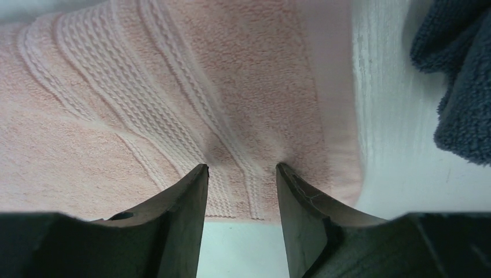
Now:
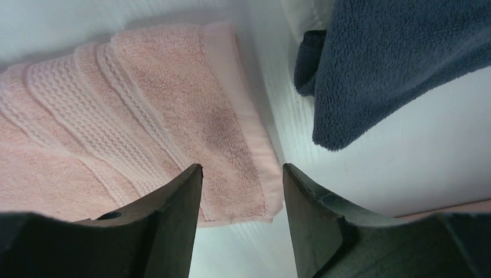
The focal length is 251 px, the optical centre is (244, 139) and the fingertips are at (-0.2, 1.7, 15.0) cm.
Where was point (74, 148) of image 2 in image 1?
[113, 122]
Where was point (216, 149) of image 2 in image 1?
[284, 140]
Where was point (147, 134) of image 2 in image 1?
[197, 115]
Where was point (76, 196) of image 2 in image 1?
[115, 174]
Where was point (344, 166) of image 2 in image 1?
[446, 174]
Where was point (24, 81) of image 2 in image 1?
[53, 36]
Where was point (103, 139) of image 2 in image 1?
[144, 114]
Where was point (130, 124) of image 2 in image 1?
[177, 101]
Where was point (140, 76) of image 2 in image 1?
[195, 33]
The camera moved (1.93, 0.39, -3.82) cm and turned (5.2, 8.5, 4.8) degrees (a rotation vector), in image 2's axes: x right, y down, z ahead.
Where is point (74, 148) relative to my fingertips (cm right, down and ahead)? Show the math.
Match in image 1: (113, 122)
Lens distortion: small
With the camera's turn undone = (113, 122) rotated by (-5.2, -8.5, -4.8) degrees = (61, 158)
Disparity in x = 61 − 74 = -13 px
Pixels from centre = 61 − 244 = -183 px
Depth = (focal length × move right − pixels from centre × move ahead) ÷ disparity = (251 × 1.93 − (-183) × (-3.82)) ÷ (-13) = (484.43 − 699.06) ÷ (-13) = -214.63 ÷ (-13) = 16.5 cm
Right of the camera = (x − centre x) × depth ÷ focal length = (74 − 244) × 16.5 ÷ 251 = -11.2 cm
Down from the camera = (y − centre y) × depth ÷ focal length = (148 − 139) × 16.5 ÷ 251 = 0.6 cm
Offset = (right, down, depth) − fingertips = (-11.2, 0.6, 16.5) − (-0.2, 1.7, 15.0) = (-11.0, -1.1, 1.5) cm
Would the fingertips close on that exact spot? no
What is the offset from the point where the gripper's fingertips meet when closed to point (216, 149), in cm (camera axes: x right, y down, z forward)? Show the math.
Match in image 1: (284, 140)
Lens distortion: small
With the camera's turn undone = (284, 140) rotated by (-5.2, -8.5, -4.8) degrees = (247, 161)
Disparity in x = 247 − 216 = 31 px
Pixels from centre = 247 − 244 = 3 px
Depth = (focal length × move right − pixels from centre × move ahead) ÷ disparity = (251 × 1.93 − 3 × (-3.82)) ÷ 31 = (484.43 − (-11.46)) ÷ 31 = 495.89 ÷ 31 = 16.0 cm
Right of the camera = (x − centre x) × depth ÷ focal length = (216 − 244) × 16.0 ÷ 251 = -1.8 cm
Down from the camera = (y − centre y) × depth ÷ focal length = (149 − 139) × 16.0 ÷ 251 = 0.6 cm
Offset = (right, down, depth) − fingertips = (-1.8, 0.6, 16.0) − (-0.2, 1.7, 15.0) = (-1.6, -1.1, 1.0) cm
Would the fingertips close on that exact spot? no
